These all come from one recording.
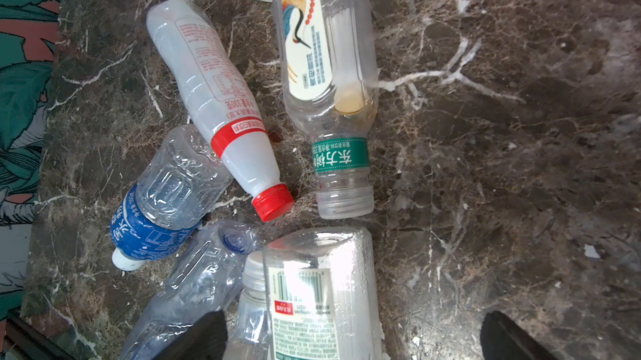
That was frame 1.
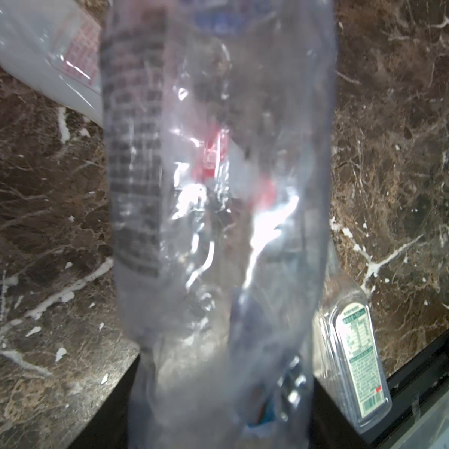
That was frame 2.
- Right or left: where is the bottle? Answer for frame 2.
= right
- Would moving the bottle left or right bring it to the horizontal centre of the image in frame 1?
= right
